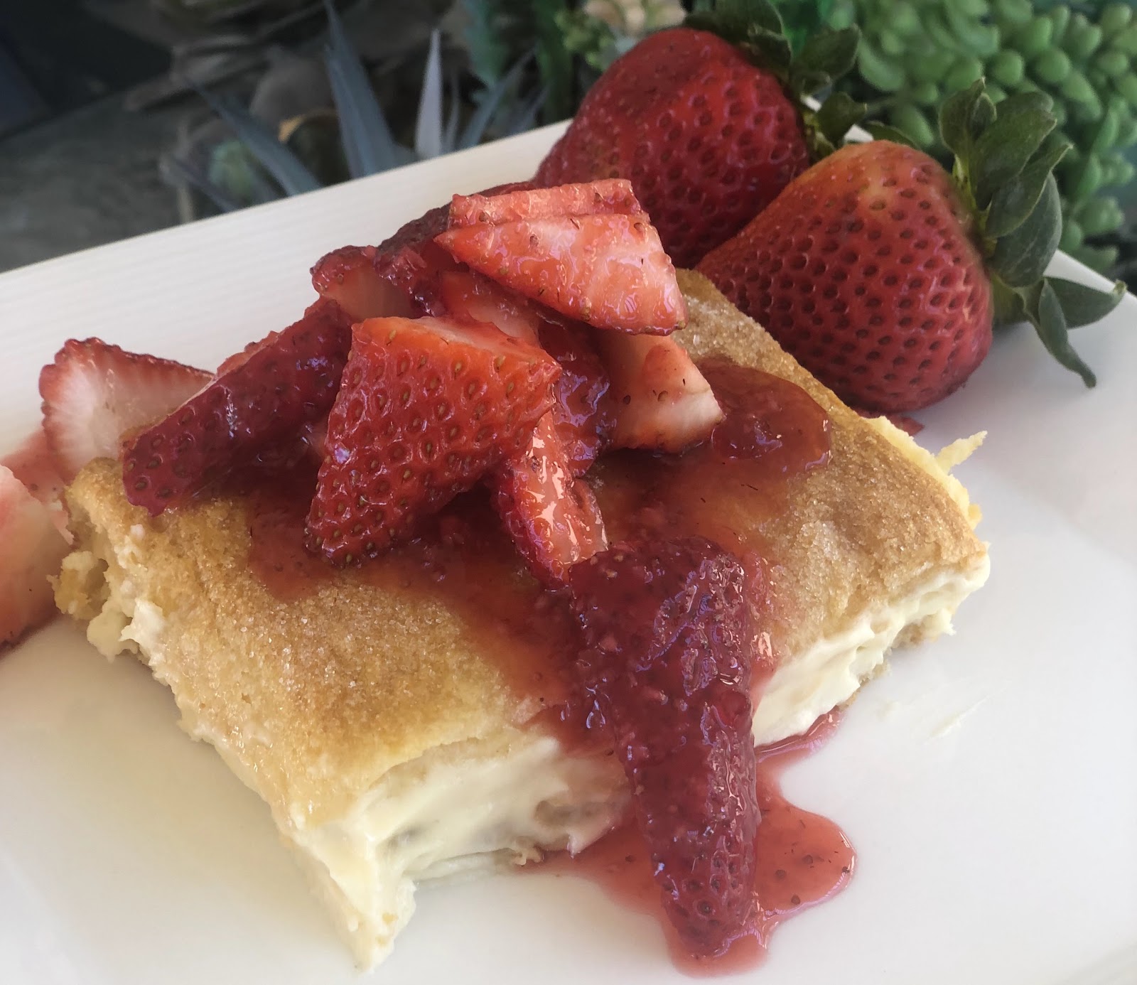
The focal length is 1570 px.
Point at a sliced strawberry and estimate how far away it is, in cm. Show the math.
Location: (679, 718)
Endpoints: (648, 544), (720, 953)
Size in the image = √((720 - 648)² + (953 - 544)²) = 415 px
Actual size ≈ 4.4 cm
Distance = focal length · actual size / size in the image = 1570 · 4.4 / 415 = 16.6 cm
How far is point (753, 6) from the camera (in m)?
0.232
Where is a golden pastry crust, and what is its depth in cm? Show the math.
Location: (426, 653)
Endpoints: (153, 666), (964, 496)
Size in the image = √((964 - 153)² + (666 - 496)²) = 829 px
Actual size ≈ 9.4 cm
Distance = focal length · actual size / size in the image = 1570 · 9.4 / 829 = 17.8 cm
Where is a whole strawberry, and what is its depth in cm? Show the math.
Location: (913, 259)
Endpoints: (753, 316), (1057, 204)
Size in the image = √((1057 - 753)² + (316 - 204)²) = 324 px
Actual size ≈ 4.4 cm
Distance = focal length · actual size / size in the image = 1570 · 4.4 / 324 = 21.3 cm
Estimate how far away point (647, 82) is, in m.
0.233
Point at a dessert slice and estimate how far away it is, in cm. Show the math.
Location: (479, 639)
Endpoints: (179, 701), (970, 537)
Size in the image = √((970 - 179)² + (701 - 537)²) = 808 px
Actual size ≈ 9.2 cm
Distance = focal length · actual size / size in the image = 1570 · 9.2 / 808 = 17.9 cm
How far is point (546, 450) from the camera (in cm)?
17.6
